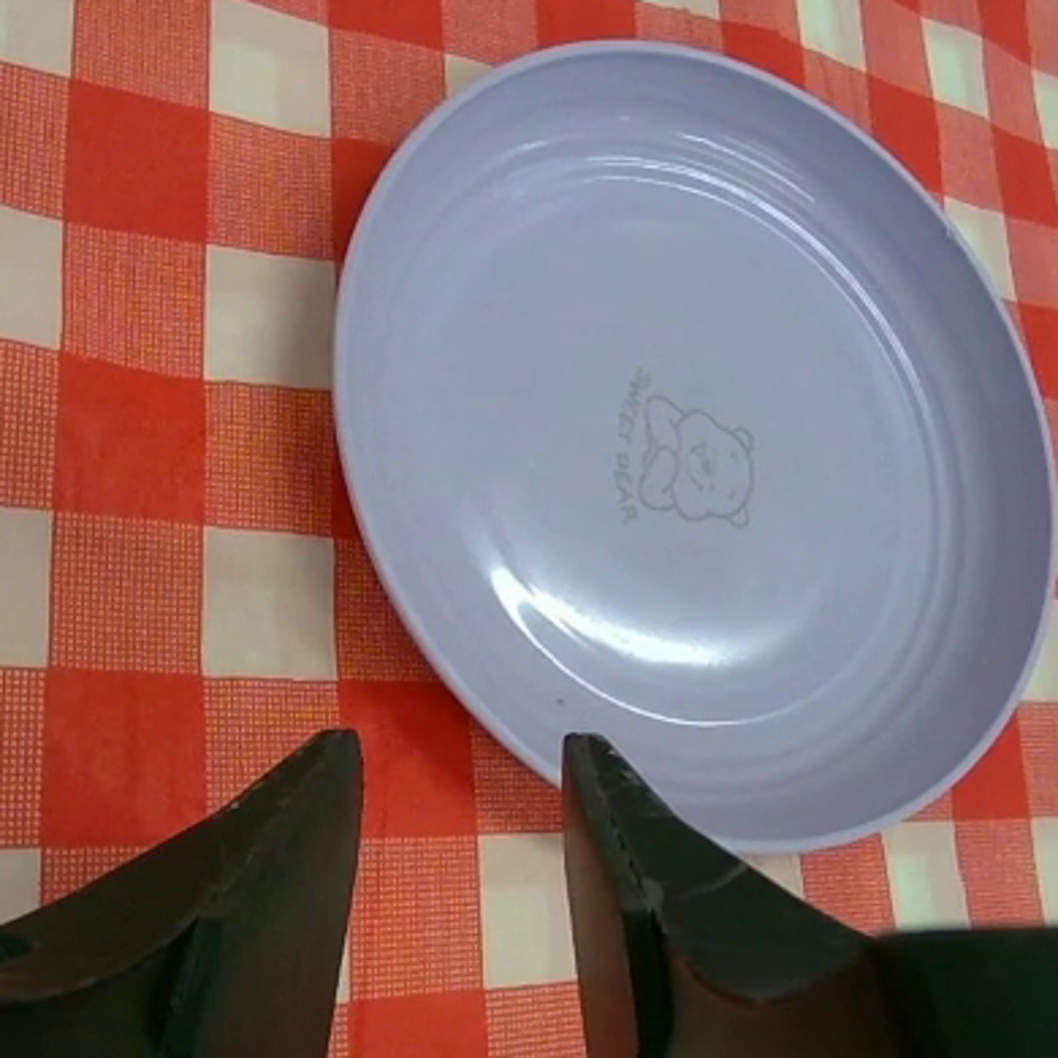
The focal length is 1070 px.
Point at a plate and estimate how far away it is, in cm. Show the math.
Location: (693, 421)
Opposite edges: (505, 69), (884, 826)
Apparent size = √((884 − 505)² + (826 − 69)²) = 847 px
Actual size ≈ 19.3 cm
Distance = focal length × actual size ÷ apparent size = 1070 × 19.3 ÷ 847 = 24.4 cm
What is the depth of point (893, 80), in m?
0.328
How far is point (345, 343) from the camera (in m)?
0.211
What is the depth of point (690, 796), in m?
0.238
